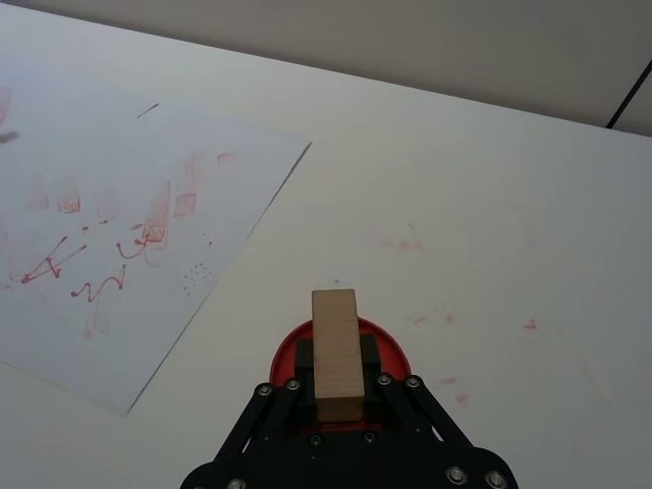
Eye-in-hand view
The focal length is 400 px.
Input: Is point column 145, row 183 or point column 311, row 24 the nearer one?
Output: That would be point column 145, row 183.
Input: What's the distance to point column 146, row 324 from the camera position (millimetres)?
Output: About 206 mm from the camera.
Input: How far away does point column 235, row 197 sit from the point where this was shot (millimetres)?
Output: That's 270 mm.
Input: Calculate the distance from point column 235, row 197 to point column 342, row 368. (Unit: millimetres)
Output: Best guess: 159 mm.
